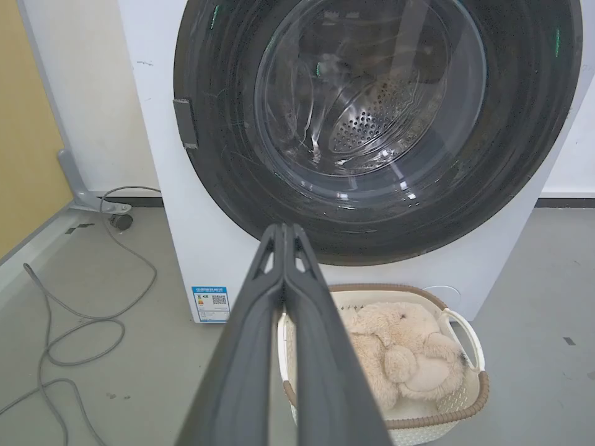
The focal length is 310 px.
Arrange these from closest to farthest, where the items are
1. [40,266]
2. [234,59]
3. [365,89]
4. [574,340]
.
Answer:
1. [234,59]
2. [365,89]
3. [574,340]
4. [40,266]

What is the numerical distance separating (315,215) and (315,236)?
0.118 feet

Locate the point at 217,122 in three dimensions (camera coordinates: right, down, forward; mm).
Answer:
(-105, -131, 393)

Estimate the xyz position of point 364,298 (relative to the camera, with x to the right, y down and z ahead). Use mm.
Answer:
(129, 147, 594)

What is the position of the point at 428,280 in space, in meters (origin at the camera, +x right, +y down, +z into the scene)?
(0.255, 0.112, 0.599)

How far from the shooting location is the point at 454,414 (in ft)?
1.339

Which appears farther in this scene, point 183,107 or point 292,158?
point 292,158

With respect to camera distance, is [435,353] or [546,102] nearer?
[546,102]

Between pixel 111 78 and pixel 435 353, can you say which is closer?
pixel 435 353

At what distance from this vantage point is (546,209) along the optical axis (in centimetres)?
111.8

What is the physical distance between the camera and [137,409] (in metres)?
0.548

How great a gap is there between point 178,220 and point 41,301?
564 mm

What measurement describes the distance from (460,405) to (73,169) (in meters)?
1.217

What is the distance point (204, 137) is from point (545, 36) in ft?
1.388

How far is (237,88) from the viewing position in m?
0.390

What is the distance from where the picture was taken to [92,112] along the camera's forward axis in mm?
936

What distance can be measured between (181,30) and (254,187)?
21.6 cm

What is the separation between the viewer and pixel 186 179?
46.3 centimetres

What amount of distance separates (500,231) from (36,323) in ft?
3.363

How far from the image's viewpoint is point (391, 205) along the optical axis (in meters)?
0.493

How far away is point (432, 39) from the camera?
0.394 metres

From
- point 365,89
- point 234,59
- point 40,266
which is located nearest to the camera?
point 234,59

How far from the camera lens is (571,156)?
3.344 feet
